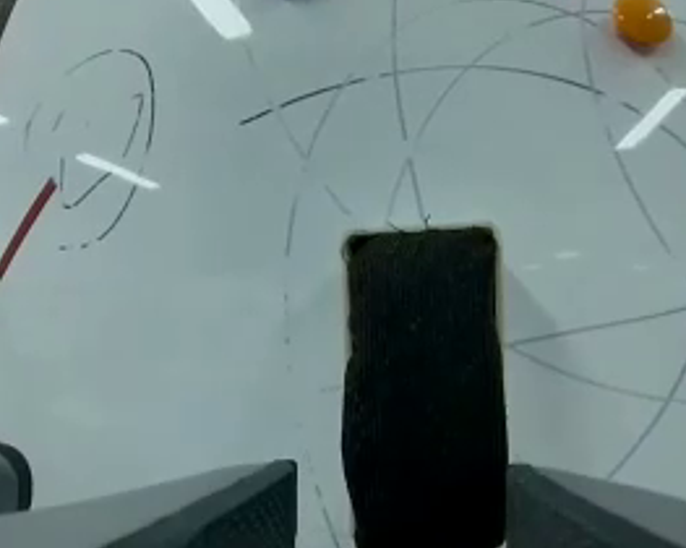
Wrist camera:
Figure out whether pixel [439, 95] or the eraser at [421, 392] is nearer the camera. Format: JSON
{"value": "eraser at [421, 392]"}
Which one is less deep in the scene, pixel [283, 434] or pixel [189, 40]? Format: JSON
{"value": "pixel [283, 434]"}
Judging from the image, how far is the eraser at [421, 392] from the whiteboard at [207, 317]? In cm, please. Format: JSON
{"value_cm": 10.8}
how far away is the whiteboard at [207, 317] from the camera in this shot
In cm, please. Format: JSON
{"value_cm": 17.5}
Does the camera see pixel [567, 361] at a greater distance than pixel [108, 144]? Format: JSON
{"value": false}
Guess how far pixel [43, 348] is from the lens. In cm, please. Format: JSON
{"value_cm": 20.6}
